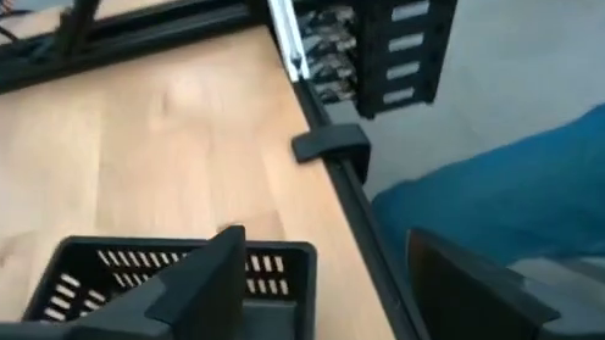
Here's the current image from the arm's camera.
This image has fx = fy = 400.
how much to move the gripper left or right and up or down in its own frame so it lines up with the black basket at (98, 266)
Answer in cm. 12.8 cm to the left and 7.9 cm down
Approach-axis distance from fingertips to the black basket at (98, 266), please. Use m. 0.114 m
